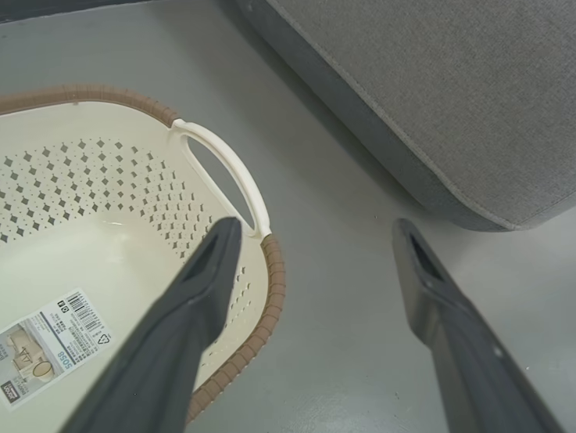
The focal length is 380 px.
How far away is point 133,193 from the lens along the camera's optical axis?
34.5cm

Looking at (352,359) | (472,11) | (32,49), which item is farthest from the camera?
(32,49)

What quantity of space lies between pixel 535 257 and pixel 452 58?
1.220 ft

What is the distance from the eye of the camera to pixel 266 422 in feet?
1.09

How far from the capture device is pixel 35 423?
27.6 cm

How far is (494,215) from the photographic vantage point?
0.39 meters

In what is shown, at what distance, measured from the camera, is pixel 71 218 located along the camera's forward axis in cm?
34.4

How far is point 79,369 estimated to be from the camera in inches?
11.88

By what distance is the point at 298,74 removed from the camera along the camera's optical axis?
51.4 centimetres

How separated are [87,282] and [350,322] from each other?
26.2 centimetres

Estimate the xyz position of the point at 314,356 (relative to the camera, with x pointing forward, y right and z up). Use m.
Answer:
(0.379, 0.028, -0.142)

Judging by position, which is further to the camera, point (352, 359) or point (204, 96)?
point (204, 96)

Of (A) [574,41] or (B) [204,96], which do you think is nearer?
(A) [574,41]

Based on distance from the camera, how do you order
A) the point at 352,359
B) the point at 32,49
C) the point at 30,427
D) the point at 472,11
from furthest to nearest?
the point at 32,49, the point at 352,359, the point at 472,11, the point at 30,427

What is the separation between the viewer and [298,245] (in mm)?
433

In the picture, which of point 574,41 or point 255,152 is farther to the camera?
point 255,152

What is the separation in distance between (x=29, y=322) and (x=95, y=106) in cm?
17.9

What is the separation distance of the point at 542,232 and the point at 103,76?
0.67 metres

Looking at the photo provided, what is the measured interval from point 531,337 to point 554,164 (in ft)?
0.88

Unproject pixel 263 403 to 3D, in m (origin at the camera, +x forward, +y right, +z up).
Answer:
(0.340, -0.021, -0.169)

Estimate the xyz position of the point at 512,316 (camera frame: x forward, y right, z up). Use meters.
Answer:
(0.483, 0.303, -0.135)

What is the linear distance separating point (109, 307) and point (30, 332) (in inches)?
2.31

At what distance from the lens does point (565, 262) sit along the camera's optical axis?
561mm
